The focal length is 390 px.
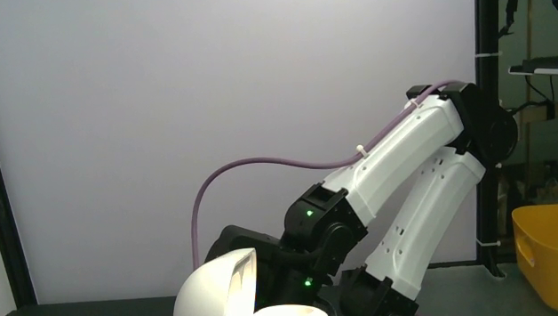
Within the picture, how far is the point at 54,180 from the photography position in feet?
2.720

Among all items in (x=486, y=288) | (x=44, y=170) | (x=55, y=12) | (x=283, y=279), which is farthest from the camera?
(x=44, y=170)

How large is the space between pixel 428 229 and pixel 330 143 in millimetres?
337

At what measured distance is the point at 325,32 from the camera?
2.402ft

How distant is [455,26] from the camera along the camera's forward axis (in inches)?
27.88

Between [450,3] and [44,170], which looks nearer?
[450,3]

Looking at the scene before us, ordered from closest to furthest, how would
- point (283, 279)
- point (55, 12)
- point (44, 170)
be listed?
1. point (283, 279)
2. point (55, 12)
3. point (44, 170)

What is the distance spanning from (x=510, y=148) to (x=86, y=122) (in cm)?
76.0

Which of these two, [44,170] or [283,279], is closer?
[283,279]

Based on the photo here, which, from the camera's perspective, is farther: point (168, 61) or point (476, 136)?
point (168, 61)

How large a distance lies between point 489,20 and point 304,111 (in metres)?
0.367

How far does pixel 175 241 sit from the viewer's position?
83.3cm

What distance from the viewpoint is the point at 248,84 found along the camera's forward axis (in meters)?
0.762

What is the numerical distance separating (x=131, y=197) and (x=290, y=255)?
21.10 inches

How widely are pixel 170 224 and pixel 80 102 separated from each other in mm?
308

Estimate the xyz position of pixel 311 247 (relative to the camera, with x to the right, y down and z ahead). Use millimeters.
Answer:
(33, 91, 393)

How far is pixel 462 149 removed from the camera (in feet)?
1.526

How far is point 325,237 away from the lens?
39.0cm

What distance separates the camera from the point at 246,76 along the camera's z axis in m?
0.760

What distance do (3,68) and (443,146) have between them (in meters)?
0.840

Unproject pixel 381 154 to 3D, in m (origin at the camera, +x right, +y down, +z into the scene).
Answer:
(0.116, -0.004, 0.434)

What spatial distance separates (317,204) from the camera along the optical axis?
1.367 feet

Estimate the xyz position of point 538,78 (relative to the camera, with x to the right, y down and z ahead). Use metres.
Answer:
(0.476, -0.145, 0.695)
